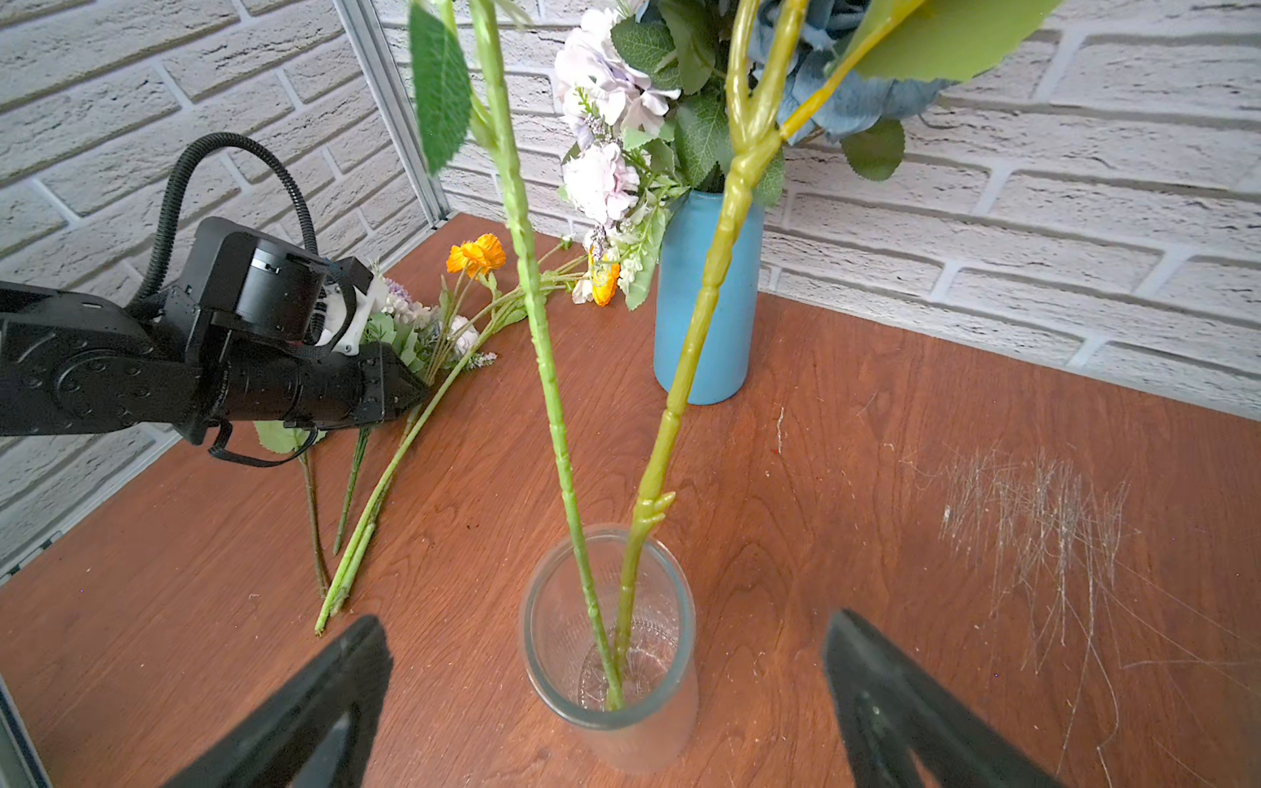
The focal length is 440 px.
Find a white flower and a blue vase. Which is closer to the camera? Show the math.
White flower: at (601, 184), depth ≈ 24.9 cm
Blue vase: at (689, 234), depth ≈ 32.8 cm
Comparison: 24.9 < 32.8
Closer: white flower
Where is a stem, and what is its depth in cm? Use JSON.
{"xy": [321, 570], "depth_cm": 40.4}
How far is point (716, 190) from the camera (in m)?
0.305
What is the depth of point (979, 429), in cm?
41.1
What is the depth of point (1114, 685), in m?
0.290
